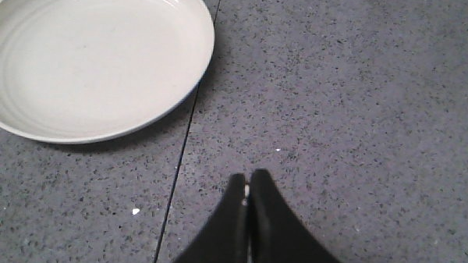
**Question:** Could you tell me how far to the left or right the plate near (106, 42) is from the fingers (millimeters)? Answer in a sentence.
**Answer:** Measured left/right from the fingertips, the plate near (106, 42) sits 133 mm to the left.

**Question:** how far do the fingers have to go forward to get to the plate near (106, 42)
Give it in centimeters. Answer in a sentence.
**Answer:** Only counting the approach direction, the plate near (106, 42) is forward of the fingertip plane by 24.8 cm.

